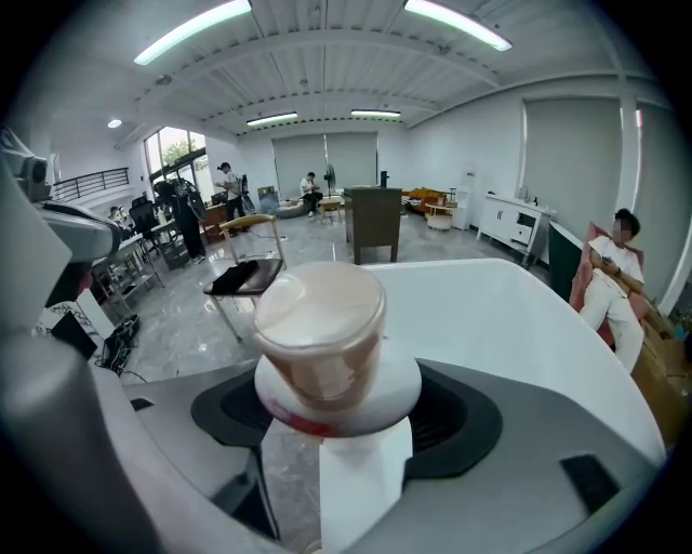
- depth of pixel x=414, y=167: 4.22 m
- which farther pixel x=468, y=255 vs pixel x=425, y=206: Pixel x=425, y=206
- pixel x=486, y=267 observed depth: 0.47 m
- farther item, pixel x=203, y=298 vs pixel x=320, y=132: Pixel x=320, y=132
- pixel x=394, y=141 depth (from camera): 4.09 m
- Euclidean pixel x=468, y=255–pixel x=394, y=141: 4.57 m
